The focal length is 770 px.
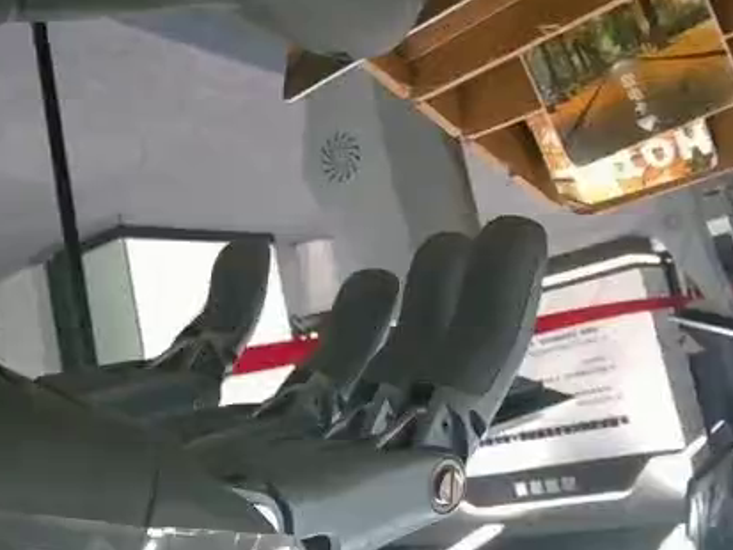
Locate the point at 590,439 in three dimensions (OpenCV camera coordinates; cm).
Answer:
(237.6, 174.1, 803.0)

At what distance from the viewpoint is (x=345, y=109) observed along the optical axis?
1.417 m

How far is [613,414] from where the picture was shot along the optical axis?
309.04 inches

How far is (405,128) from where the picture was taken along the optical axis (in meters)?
1.384

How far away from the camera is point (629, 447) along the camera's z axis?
7.758 m

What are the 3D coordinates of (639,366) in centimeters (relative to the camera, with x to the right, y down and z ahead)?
(277.5, 92.7, 765.3)

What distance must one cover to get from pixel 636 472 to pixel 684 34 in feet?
26.951

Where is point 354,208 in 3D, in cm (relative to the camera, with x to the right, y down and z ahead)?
(-2.1, -12.1, 139.7)

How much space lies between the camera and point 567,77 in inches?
8.96

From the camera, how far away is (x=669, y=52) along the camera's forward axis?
210mm

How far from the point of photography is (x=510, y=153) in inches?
10.46

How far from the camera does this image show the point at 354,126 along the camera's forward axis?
4.584 feet

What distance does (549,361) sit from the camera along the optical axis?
8263 millimetres
